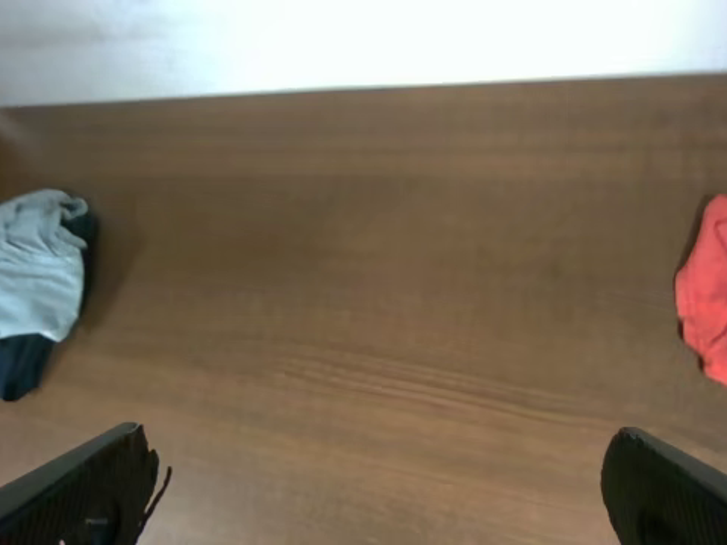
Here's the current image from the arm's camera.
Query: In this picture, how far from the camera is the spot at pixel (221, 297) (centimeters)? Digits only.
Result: 61.3
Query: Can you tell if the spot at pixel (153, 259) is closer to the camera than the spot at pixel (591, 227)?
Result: No.
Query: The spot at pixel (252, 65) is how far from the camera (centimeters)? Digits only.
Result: 70.8
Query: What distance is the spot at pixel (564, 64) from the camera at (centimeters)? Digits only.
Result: 58.8
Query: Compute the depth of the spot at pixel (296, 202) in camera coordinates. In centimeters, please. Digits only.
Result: 64.4
